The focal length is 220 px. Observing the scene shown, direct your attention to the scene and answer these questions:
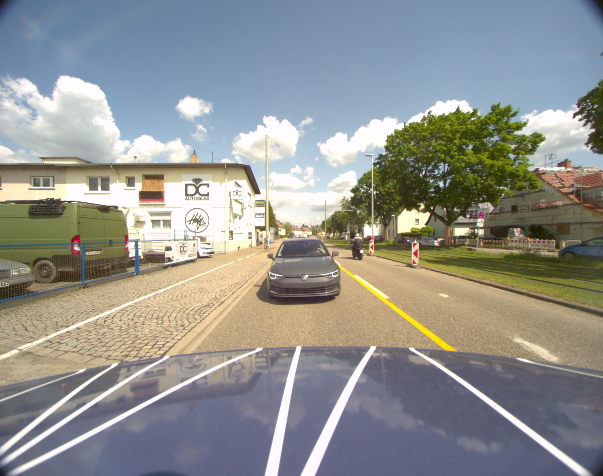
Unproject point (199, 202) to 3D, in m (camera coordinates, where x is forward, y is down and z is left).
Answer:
(17.72, -2.84, 8.33)

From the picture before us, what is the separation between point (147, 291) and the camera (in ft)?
20.9

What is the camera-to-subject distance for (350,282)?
7.54 metres

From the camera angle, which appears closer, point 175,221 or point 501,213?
point 175,221

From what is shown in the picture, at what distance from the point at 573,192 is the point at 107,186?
46.7 m

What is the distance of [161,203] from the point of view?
17.7 m

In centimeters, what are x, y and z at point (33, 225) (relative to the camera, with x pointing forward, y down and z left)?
(654, -36, 809)

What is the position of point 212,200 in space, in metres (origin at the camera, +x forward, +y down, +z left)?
(17.75, -3.07, 7.26)

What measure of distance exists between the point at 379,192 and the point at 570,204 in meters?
21.4

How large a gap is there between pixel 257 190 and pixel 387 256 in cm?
1829

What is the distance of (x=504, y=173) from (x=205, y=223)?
25.0m

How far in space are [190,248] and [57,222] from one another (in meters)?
5.48

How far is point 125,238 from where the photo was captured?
27.5ft

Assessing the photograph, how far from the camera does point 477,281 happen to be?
7523 millimetres

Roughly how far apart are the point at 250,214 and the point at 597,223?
34.4 metres

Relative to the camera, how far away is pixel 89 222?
708 cm

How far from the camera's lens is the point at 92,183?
59.7 feet

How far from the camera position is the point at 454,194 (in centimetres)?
1962

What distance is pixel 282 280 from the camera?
4.82 metres

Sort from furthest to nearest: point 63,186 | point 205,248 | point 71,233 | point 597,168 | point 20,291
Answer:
point 597,168 → point 63,186 → point 205,248 → point 71,233 → point 20,291

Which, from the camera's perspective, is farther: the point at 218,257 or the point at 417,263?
the point at 218,257

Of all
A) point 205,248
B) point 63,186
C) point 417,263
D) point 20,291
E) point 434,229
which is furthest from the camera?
point 434,229

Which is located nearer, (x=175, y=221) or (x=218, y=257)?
(x=218, y=257)
